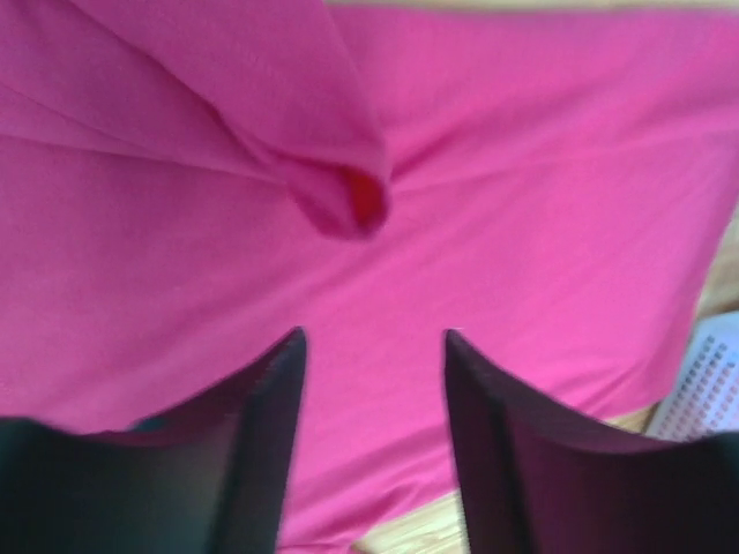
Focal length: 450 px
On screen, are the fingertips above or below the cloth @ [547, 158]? Below.
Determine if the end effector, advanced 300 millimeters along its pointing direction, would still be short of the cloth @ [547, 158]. Nope.
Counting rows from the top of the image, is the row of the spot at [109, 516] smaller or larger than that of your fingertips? Larger.
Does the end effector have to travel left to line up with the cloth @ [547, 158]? Nope.
